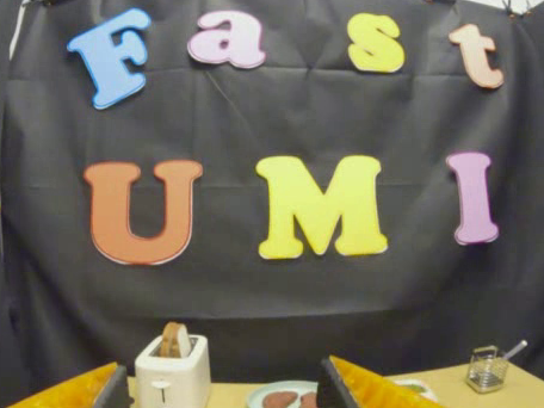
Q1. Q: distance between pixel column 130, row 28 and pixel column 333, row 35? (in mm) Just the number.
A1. 614

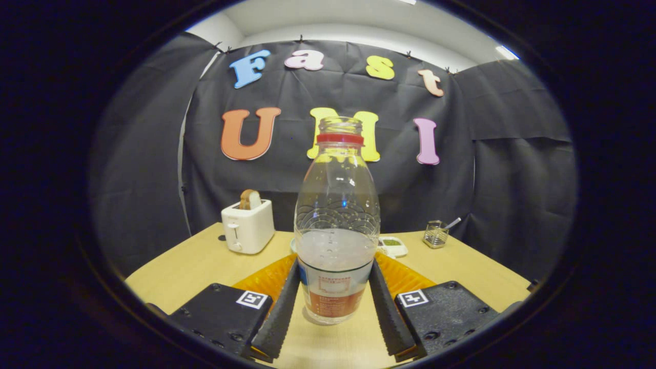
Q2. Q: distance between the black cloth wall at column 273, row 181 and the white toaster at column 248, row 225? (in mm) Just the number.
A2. 327

